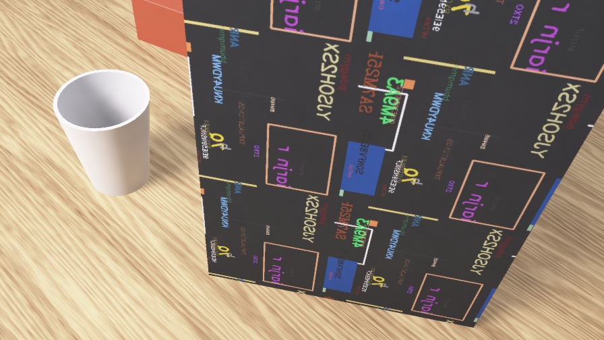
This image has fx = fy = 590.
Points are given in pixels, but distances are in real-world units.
Q: what is distance between pixel (27, 73) and pixel (527, 249)
A: roughly 518 millimeters
Q: between pixel (216, 211) and pixel (527, 249) which is further from camera
A: pixel (527, 249)
Q: please estimate depth for the cup at pixel (114, 146)
A: roughly 458 millimeters
Q: I'm trying to figure out if pixel (456, 28) or pixel (27, 73) is closer to the camera. Which?
A: pixel (456, 28)
Q: Is it pixel (300, 12) or pixel (59, 162) that's farther from the camera?
A: pixel (59, 162)
Q: Estimate the distance between the camera and pixel (454, 79).
A: roughly 287 millimeters
